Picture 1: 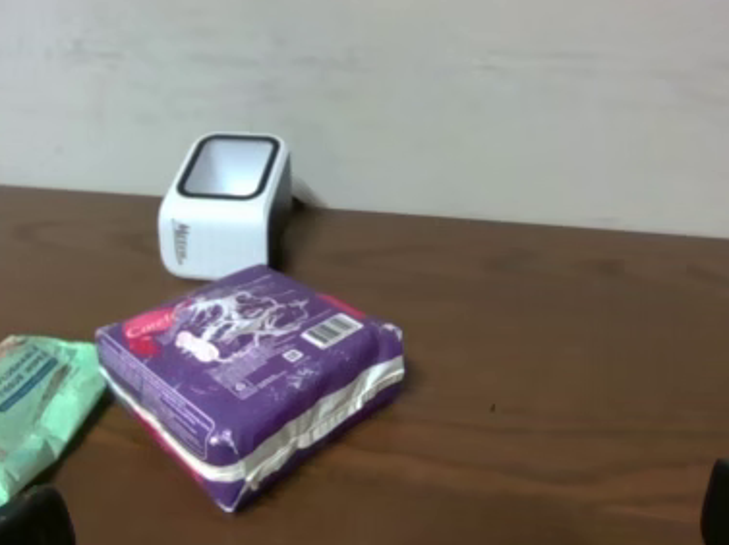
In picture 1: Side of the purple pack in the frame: left.
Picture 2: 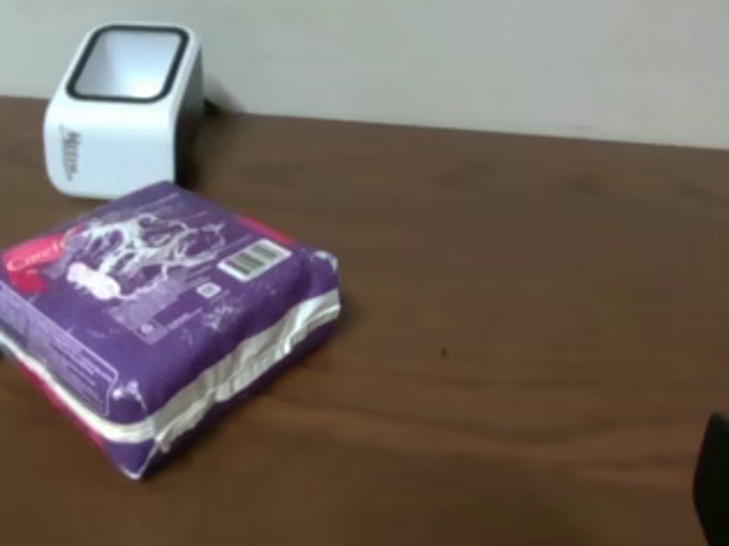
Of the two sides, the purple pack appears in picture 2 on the left.
